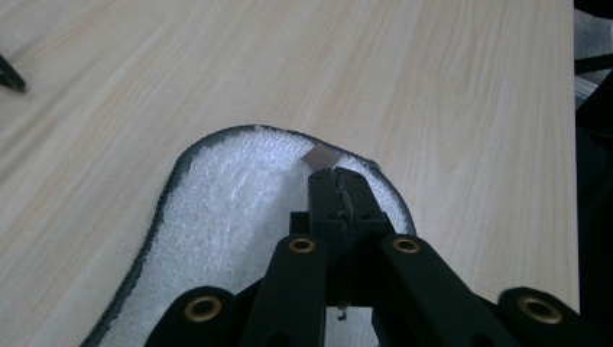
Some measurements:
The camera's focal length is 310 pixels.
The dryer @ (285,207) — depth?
I don't see the dryer anywhere in the frame.
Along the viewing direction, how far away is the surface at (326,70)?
About 166 millimeters
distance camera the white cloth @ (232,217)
About 124 millimeters
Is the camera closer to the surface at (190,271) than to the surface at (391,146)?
Yes
